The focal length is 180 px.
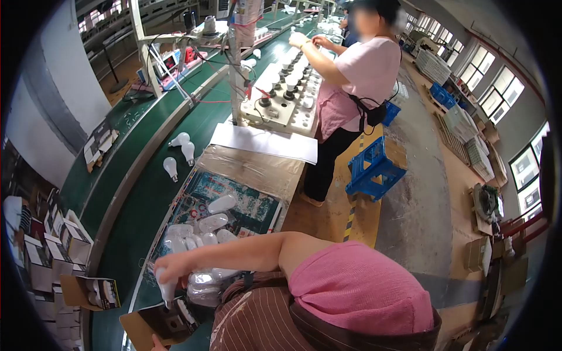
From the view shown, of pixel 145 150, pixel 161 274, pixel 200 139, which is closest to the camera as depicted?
pixel 161 274

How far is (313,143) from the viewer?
2.733ft

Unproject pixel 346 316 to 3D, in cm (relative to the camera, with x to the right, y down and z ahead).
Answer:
(6.0, 12.3, 11.8)

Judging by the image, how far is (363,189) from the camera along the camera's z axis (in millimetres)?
1519

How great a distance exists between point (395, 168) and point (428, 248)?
123.9 centimetres

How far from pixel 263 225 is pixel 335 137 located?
3.173 feet

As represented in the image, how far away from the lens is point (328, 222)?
4.825 ft

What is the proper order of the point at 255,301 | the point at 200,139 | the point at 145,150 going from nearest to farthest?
the point at 255,301
the point at 145,150
the point at 200,139

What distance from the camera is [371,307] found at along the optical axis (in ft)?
0.363

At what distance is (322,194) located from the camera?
4.730 feet

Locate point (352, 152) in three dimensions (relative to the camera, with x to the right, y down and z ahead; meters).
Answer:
(0.790, -0.287, 1.822)

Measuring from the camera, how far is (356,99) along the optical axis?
71.3 cm

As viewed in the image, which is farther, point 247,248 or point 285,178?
point 285,178

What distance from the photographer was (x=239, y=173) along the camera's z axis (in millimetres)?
709

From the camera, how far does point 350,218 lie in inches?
59.29

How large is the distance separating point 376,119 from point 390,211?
1.217 metres

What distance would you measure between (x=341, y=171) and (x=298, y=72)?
1.115 m

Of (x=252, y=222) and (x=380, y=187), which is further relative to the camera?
(x=380, y=187)

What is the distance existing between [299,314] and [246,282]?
30.4 centimetres

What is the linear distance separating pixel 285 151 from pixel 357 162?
1.037m

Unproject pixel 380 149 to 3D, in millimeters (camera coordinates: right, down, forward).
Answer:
(797, -228, 1253)

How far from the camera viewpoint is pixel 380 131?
2.134 metres

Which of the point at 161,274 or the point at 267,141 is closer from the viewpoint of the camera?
the point at 161,274
